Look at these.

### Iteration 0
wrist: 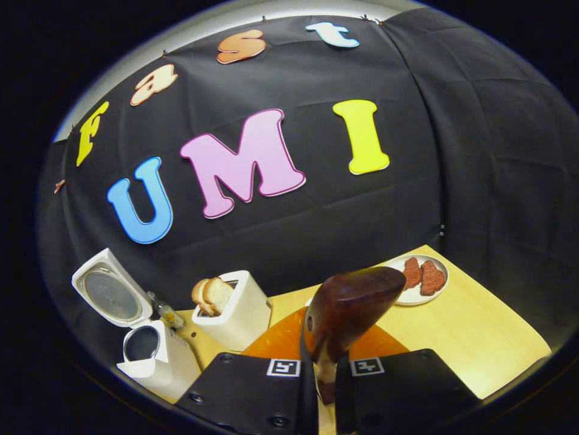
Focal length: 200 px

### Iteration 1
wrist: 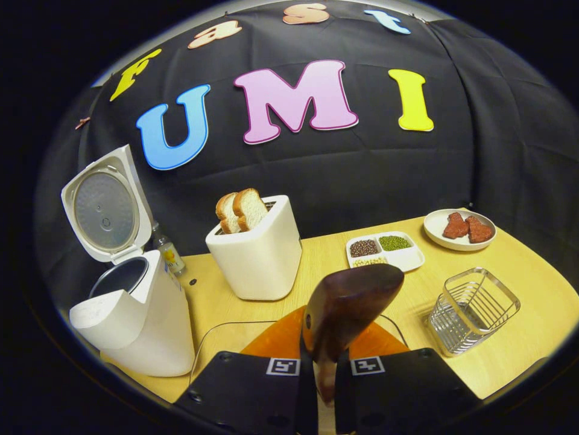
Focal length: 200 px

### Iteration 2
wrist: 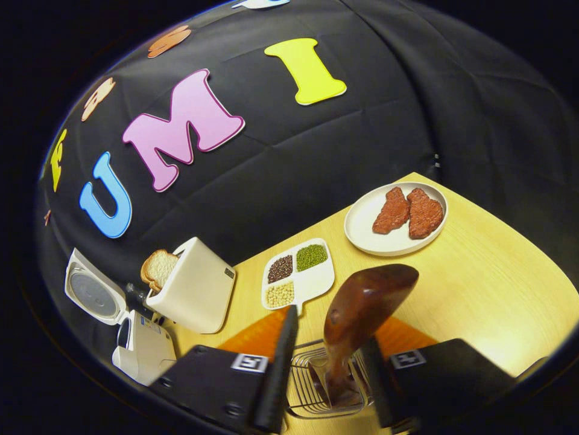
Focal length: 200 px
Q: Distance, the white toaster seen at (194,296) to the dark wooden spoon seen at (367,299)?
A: 14.8 in
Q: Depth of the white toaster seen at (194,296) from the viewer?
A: 12.9 in
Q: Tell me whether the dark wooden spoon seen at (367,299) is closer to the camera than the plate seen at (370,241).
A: yep
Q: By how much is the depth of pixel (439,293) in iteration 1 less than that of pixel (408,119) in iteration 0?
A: 13.0 in
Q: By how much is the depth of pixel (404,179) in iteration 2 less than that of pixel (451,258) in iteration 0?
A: 10.3 in
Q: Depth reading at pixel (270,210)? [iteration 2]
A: 22.7 in
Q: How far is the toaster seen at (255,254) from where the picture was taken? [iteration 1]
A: 11.6 in
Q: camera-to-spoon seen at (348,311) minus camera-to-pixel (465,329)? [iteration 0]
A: -5.7 in
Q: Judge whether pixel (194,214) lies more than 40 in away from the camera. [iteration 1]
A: nope
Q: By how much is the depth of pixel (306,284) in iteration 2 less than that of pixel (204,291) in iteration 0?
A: 2.2 in
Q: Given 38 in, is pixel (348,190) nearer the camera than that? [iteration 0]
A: yep
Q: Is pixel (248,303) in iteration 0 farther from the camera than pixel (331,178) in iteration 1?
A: nope
